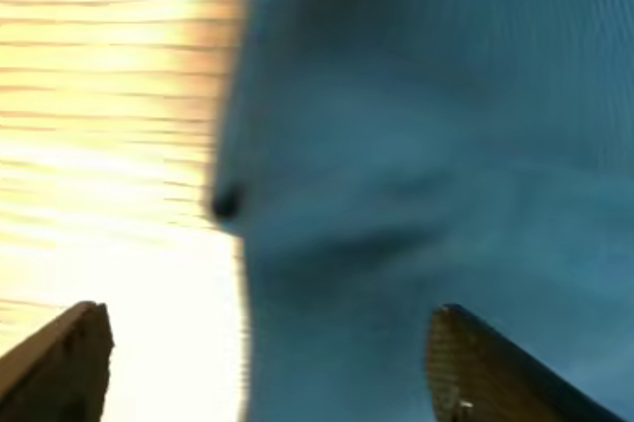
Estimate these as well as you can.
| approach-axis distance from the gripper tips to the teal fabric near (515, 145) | 10.0 cm |
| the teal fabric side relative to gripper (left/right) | right |
